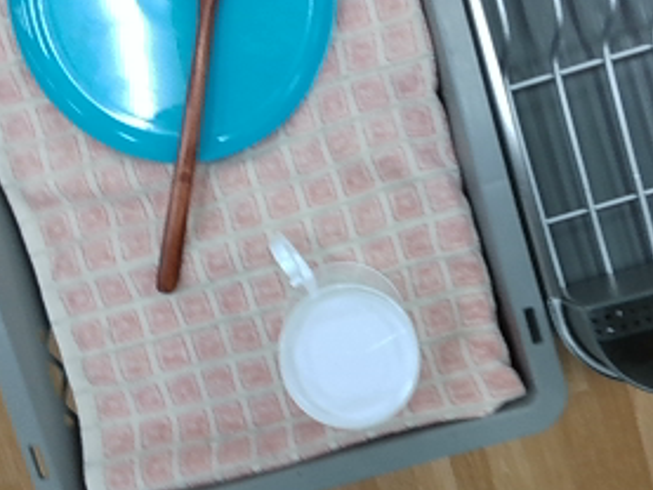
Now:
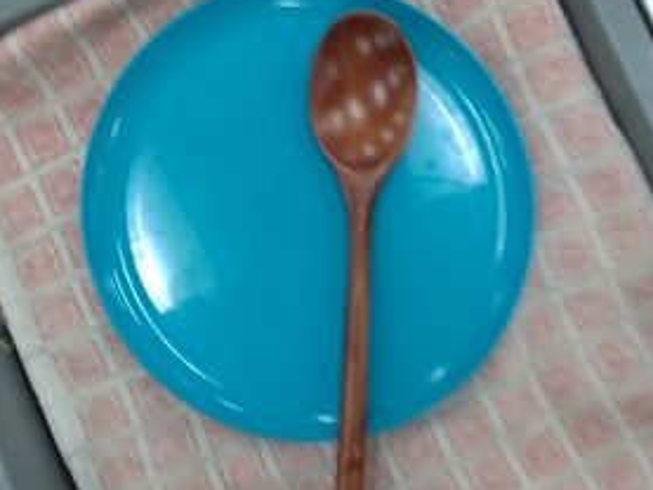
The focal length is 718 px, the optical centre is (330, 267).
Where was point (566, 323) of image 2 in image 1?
[350, 103]
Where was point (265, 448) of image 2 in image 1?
[128, 164]
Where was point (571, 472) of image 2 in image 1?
[335, 205]
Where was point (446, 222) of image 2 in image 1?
[272, 15]
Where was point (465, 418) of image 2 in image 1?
[269, 160]
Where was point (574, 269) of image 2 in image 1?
[360, 63]
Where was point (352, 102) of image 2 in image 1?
out of view
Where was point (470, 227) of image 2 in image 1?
[289, 21]
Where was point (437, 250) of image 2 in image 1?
[263, 35]
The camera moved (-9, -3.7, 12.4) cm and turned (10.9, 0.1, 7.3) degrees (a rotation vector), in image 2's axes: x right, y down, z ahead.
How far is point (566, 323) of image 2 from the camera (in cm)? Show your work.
Same point in image 1: (350, 103)
Lens distortion: small
With the camera's turn undone = (350, 103) rotated by (-10.9, -0.1, -7.3) degrees = (336, 241)
Parallax in x = 336 - 566 = -230 px
Pixels from centre = 336 - 330 = 6 px
Depth = (focal length * move right - pixels from centre * move ahead) / parallax = (718 * (-9) - 6 * 12.4) / (-230) = (-6462 - 74.4) / (-230) = -6536.4 / (-230) = 28.4 cm
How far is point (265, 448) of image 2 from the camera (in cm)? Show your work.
Same point in image 1: (128, 164)
Lens distortion: small
With the camera's turn undone = (128, 164) rotated by (-10.9, -0.1, -7.3) degrees = (125, 327)
Parallax in x = 125 - 265 = -140 px
Pixels from centre = 125 - 330 = -205 px
Depth = (focal length * move right - pixels from centre * move ahead) / parallax = (718 * (-9) - (-205) * 12.4) / (-140) = (-6462 - (-2542)) / (-140) = -3920 / (-140) = 28.0 cm
